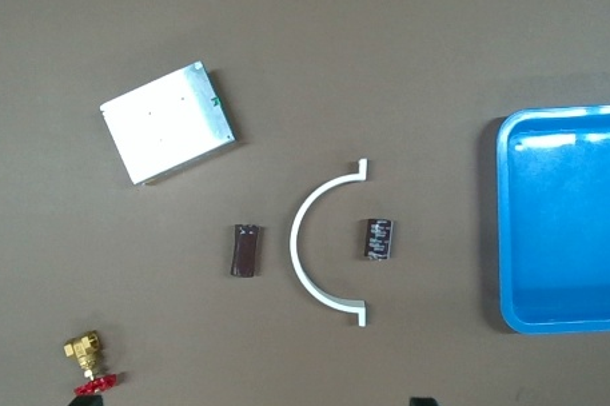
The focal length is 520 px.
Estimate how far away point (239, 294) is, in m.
0.648
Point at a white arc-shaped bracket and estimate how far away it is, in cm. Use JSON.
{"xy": [345, 305], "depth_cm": 62.0}
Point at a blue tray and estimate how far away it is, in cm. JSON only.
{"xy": [606, 184], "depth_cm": 62.3}
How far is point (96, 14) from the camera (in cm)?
62.7
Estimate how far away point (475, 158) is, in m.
0.627
